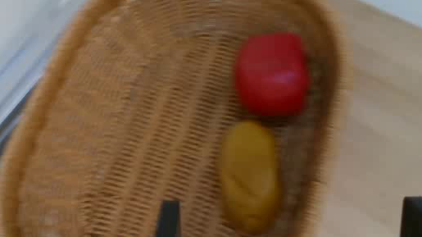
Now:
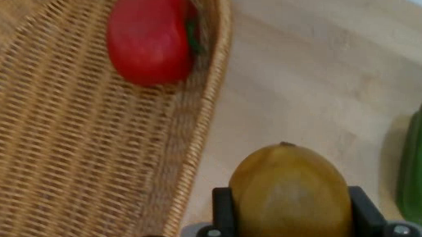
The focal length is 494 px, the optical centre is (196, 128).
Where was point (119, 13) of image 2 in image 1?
[249, 53]
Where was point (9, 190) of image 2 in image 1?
[135, 202]
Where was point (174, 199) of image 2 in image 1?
[305, 211]
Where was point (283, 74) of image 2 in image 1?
[383, 112]
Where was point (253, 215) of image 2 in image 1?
out of view
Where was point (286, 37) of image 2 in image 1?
[384, 81]
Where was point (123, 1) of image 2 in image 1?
[252, 43]
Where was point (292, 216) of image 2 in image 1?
out of view
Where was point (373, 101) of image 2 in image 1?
out of view
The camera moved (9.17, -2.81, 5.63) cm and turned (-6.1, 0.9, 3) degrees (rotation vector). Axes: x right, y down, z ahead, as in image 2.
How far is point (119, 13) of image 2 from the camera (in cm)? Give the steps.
In image 1: (249, 53)
Lens distortion: small
Without the rotation = (249, 53) rotated by (6.1, -0.9, -3) degrees = (237, -4)
Disparity in x = 237 − 119 = 118 px
Pixels from centre = 237 − 196 = 41 px
Depth = (focal length × move right − pixels from centre × move ahead) ÷ disparity = (494 × 9.17 − 41 × 5.63) ÷ 118 = (4529.98 − 230.83) ÷ 118 = 4299.15 ÷ 118 = 36.4 cm
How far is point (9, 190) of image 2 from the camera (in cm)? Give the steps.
In image 1: (135, 202)
Lens distortion: small
Without the rotation = (135, 202) rotated by (6.1, -0.9, -3) degrees = (130, 152)
Disparity in x = 130 − 9 = 121 px
Pixels from centre = 130 − 196 = -66 px
Depth = (focal length × move right − pixels from centre × move ahead) ÷ disparity = (494 × 9.17 − (-66) × 5.63) ÷ 121 = (4529.98 − (-371.58)) ÷ 121 = 4901.56 ÷ 121 = 40.5 cm
